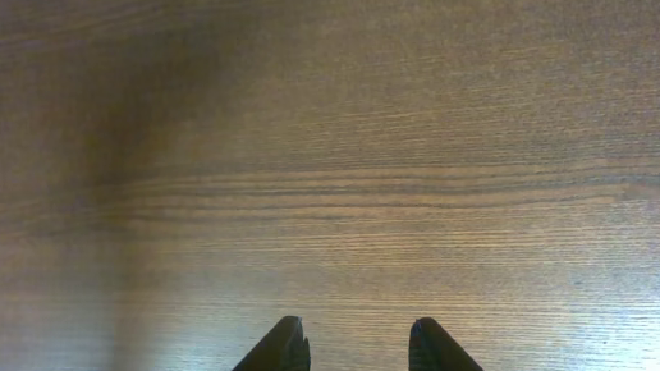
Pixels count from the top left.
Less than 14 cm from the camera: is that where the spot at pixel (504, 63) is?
No
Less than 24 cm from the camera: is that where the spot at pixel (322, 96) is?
No
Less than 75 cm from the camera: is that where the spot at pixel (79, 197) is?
Yes
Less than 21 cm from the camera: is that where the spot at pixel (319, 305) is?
No
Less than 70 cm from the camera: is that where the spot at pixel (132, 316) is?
Yes
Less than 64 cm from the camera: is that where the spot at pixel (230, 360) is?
Yes
